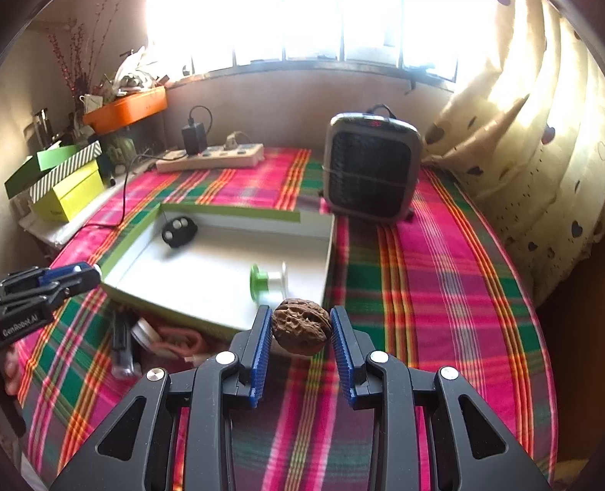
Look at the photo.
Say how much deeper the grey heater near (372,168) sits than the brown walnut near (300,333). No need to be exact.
By about 15 cm.

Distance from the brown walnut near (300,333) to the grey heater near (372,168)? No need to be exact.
They're about 21 cm apart.

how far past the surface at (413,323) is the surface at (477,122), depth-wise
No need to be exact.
By about 17 cm.

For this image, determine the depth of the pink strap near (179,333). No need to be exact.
Its depth is about 16 cm.

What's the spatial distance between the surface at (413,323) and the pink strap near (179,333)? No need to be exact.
Approximately 20 cm.

